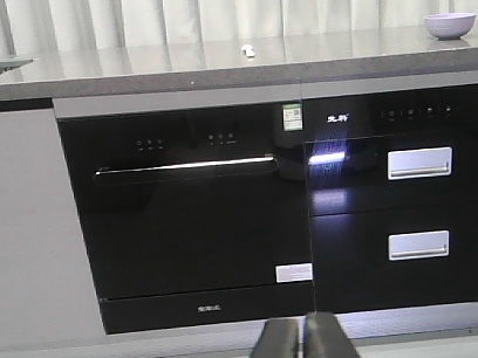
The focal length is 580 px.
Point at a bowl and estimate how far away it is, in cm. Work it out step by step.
Position in the image: (448, 25)
Opposite edges: (427, 26), (471, 26)
Apparent size = 471 − 427 = 44 px
Actual size ≈ 11.0 cm
Depth = focal length × actual size / apparent size = 580 × 11.0 / 44 = 145.0 cm
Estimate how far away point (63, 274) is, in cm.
152.6
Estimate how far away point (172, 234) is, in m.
1.506
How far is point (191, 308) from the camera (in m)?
1.599
